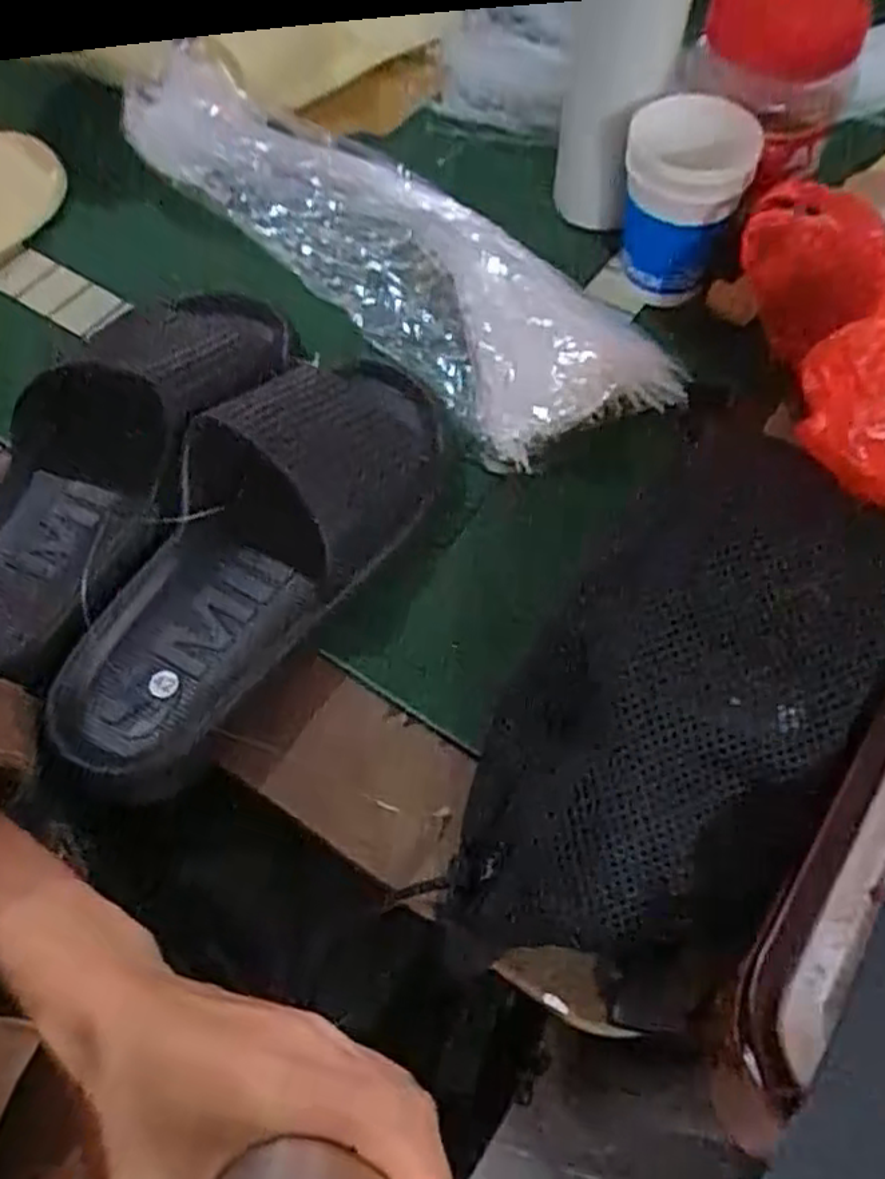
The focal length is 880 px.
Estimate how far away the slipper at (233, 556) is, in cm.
43.0
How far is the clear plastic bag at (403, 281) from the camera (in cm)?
54.6
